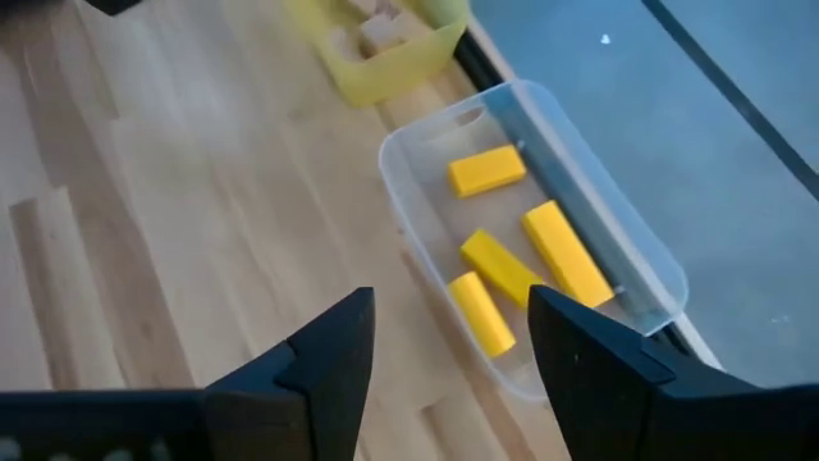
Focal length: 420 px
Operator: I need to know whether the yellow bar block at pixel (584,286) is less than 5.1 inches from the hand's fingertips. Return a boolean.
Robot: False
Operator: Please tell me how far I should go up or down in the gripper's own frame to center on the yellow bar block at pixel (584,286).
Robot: Down: 3.8 inches
